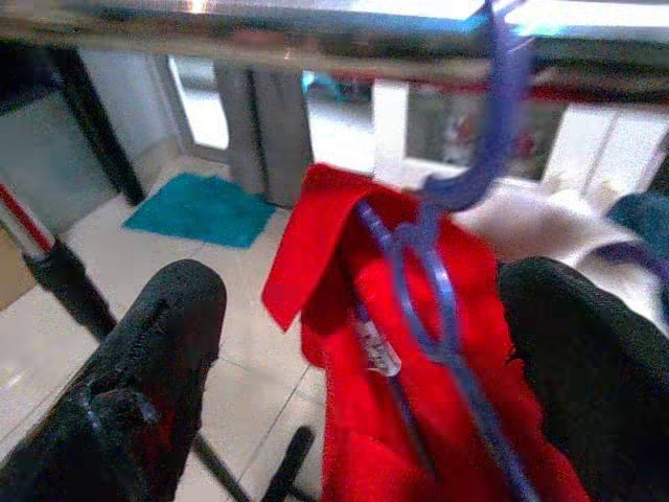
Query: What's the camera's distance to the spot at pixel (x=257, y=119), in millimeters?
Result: 1124 millimeters.
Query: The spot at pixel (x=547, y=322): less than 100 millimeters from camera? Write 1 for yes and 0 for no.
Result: 1
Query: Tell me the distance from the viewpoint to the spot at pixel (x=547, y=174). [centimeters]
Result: Close to 67.3 centimeters.
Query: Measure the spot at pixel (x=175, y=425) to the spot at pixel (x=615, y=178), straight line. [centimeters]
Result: Just about 72.1 centimeters.
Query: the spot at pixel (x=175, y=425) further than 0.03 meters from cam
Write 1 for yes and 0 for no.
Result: 1
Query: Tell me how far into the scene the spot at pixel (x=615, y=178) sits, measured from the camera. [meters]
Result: Its depth is about 0.627 meters.
